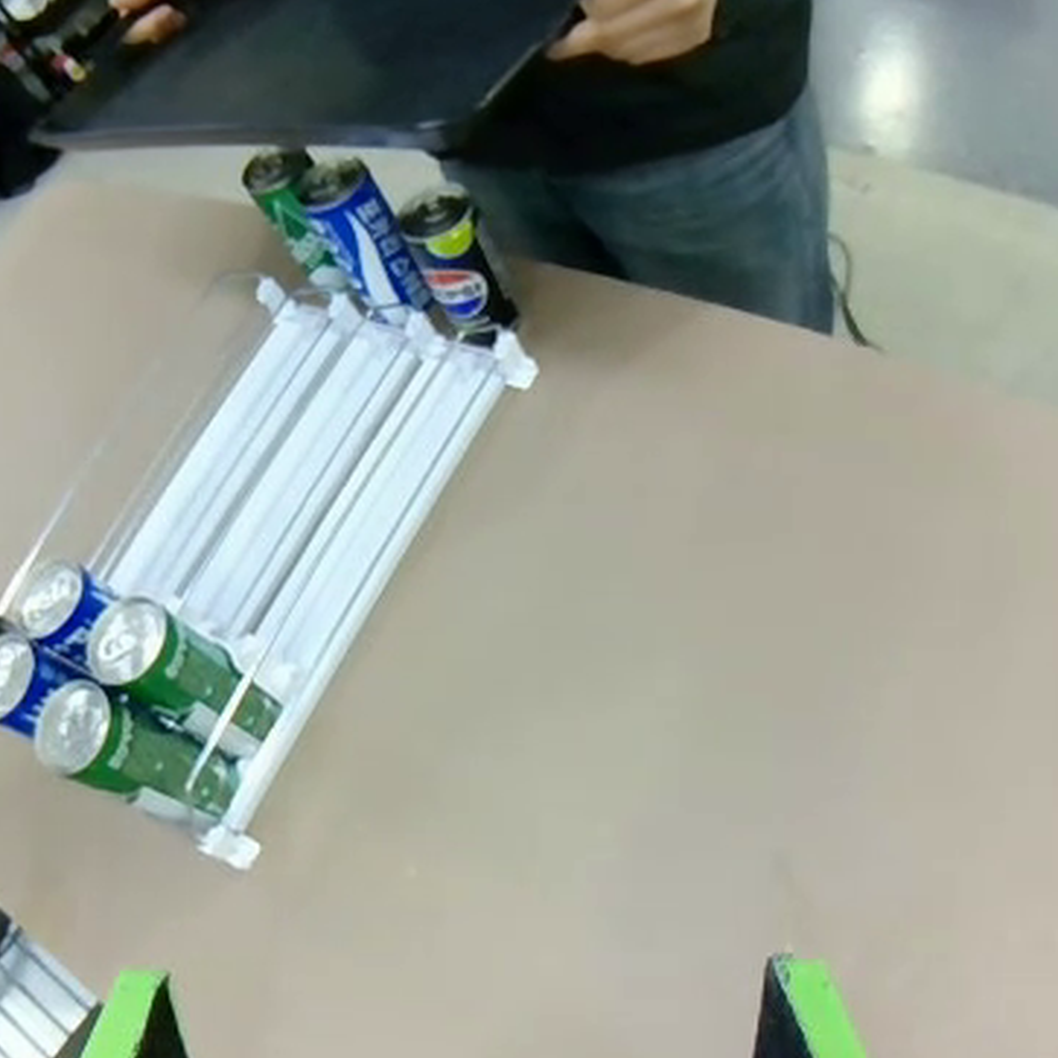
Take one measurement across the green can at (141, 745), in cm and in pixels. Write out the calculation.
True size ≈ 4.3 cm
Edges: (119, 790), (154, 720)
Apparent size = sqrt((154 - 119)^2 + (790 - 720)^2) = 78 px
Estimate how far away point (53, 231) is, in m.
0.99
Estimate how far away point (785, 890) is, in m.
0.52
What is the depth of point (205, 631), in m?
0.70
